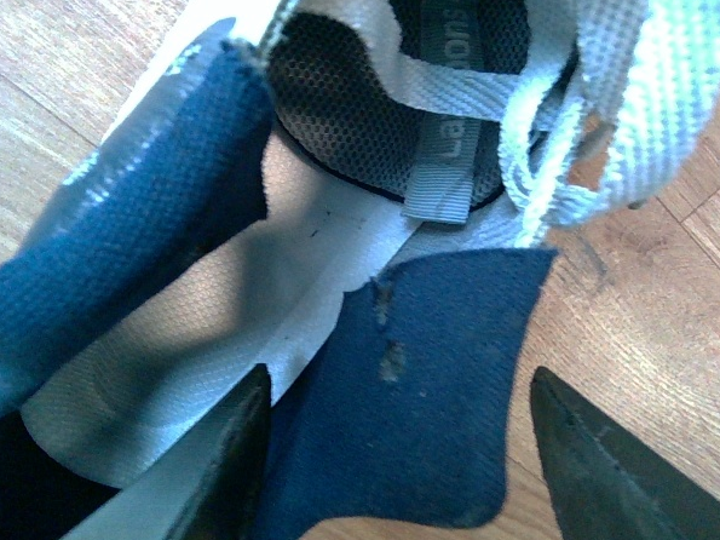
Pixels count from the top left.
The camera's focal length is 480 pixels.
In terms of distance to the camera, between pixel (612, 482) and pixel (208, 289) the larger belongs to pixel (208, 289).
Between pixel (138, 444) and pixel (669, 315), the one that lies farther from the camera is pixel (669, 315).
The camera depth at pixel (197, 299) is 124 mm.
In camera coordinates, pixel (398, 191) has a depth of 125 mm.
